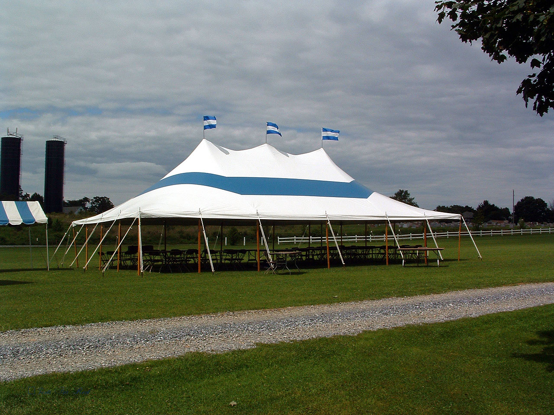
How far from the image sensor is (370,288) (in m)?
10.3

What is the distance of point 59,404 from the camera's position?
12.3 feet

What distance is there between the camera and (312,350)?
5.22 meters

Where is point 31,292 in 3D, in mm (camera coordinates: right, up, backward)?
(-5155, -1794, -9812)

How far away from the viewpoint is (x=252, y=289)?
10430mm

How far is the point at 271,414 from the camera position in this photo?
3.72 m

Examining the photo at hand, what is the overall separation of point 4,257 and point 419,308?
2150 centimetres

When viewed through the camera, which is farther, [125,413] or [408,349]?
[408,349]

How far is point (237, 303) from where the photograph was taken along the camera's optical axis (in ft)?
27.4

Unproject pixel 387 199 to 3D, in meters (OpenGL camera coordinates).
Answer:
(4.41, 0.30, -18.73)

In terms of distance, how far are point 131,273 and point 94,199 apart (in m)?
60.9

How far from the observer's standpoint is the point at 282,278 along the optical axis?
1301 centimetres

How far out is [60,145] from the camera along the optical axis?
215ft

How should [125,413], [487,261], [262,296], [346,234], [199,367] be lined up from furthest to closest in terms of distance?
[346,234] → [487,261] → [262,296] → [199,367] → [125,413]

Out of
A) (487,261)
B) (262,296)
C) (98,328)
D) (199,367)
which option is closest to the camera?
(199,367)

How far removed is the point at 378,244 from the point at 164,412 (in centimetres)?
2961

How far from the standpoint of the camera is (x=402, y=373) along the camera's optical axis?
4641 millimetres

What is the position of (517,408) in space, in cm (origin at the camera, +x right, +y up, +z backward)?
(205, -171, -399)

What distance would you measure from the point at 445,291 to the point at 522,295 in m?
1.42

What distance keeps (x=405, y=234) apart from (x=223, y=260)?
21.9 m

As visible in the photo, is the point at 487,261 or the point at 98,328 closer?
the point at 98,328

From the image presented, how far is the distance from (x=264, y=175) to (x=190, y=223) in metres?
3.65

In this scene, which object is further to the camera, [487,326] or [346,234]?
[346,234]
